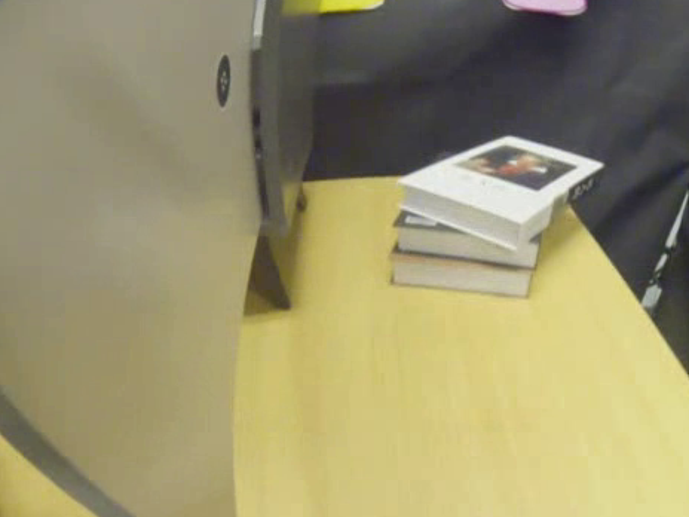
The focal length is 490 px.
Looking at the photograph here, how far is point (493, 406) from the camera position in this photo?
1.340ft

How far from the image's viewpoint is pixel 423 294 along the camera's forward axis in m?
0.56

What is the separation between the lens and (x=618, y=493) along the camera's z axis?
29.6 cm

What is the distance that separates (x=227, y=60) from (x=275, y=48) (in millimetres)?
91

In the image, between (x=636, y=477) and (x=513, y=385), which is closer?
(x=636, y=477)

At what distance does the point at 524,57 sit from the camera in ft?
2.67

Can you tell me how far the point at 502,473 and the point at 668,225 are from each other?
0.93 m

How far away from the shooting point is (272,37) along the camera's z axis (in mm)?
375

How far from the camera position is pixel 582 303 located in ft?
1.63

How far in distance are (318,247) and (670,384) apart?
0.49 meters

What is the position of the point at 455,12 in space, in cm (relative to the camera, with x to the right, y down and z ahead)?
(14.2, -53.5, 78.5)

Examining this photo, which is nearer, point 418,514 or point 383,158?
point 418,514

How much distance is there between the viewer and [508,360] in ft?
1.49

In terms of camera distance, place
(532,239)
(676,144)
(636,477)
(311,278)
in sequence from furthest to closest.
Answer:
(676,144) > (311,278) > (532,239) > (636,477)

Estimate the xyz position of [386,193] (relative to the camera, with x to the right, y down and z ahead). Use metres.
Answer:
(0.062, -0.115, 0.756)

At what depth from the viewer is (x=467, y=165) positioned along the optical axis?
577 mm

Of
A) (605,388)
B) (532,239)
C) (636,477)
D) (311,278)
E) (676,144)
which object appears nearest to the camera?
(636,477)

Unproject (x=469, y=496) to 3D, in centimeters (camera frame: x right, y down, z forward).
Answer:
(9.1, 22.0, 33.5)

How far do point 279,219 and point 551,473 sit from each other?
372 mm

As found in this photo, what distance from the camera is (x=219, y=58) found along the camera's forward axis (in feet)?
0.92

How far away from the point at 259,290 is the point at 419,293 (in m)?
0.20

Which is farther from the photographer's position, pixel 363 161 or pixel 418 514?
pixel 363 161

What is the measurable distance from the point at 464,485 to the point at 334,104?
78.4 centimetres
